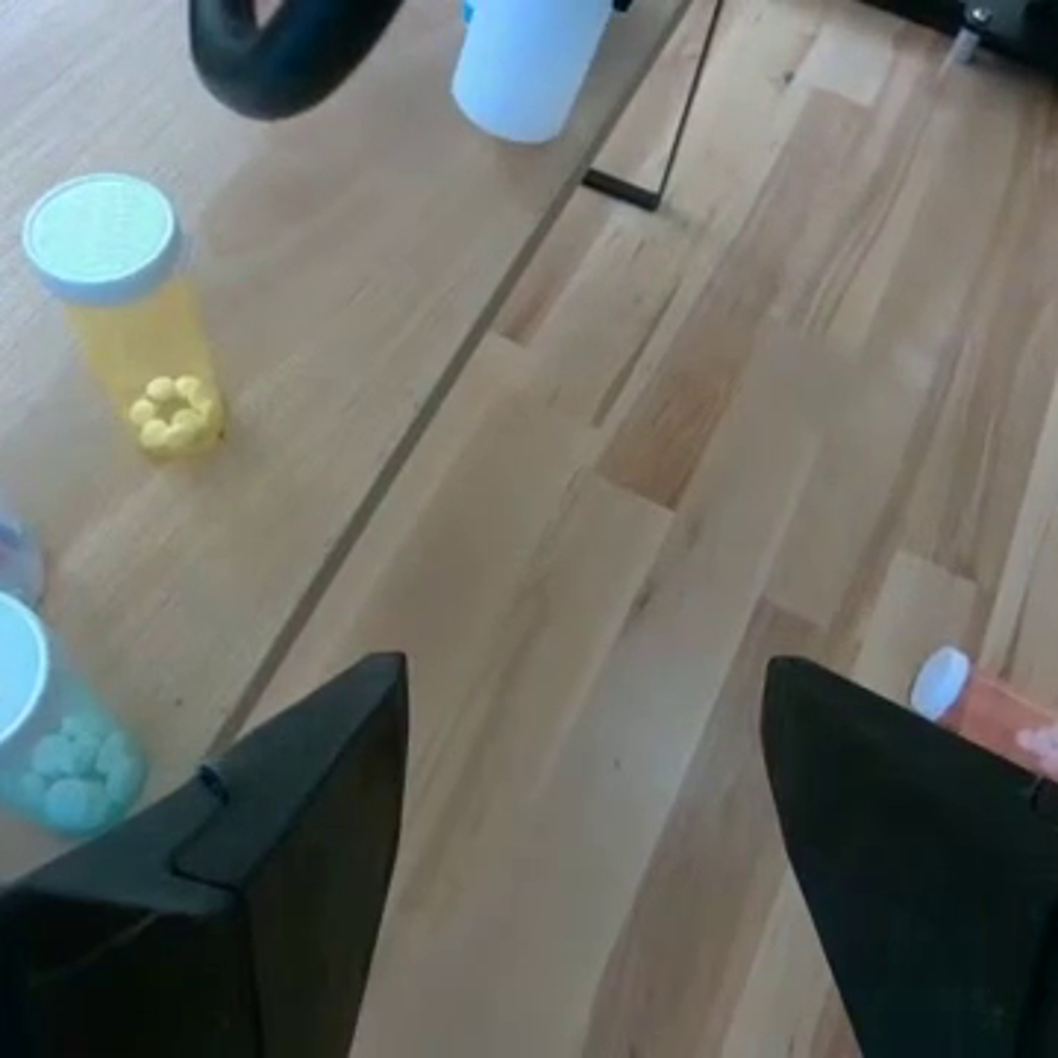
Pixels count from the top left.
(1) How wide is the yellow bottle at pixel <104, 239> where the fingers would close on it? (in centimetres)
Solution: 2.3 cm
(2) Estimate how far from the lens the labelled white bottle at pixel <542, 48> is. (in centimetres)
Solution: 24.8 cm
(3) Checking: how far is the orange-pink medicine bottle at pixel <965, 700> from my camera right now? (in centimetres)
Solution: 35.5 cm
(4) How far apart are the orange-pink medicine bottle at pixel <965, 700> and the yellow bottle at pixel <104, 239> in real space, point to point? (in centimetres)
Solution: 32.6 cm
